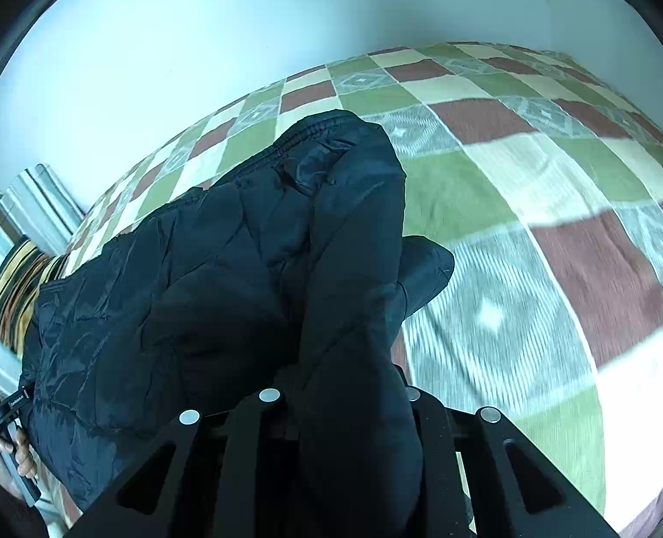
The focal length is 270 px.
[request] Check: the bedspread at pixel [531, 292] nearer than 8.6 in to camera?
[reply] Yes
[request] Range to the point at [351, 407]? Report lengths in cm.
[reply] 6.4 cm
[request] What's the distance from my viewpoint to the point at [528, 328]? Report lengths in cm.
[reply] 10.8 cm
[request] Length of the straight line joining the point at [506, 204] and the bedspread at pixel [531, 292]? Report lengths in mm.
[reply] 72 mm
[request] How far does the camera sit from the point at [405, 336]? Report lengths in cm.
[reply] 13.3 cm
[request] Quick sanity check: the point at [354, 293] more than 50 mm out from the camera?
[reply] Yes
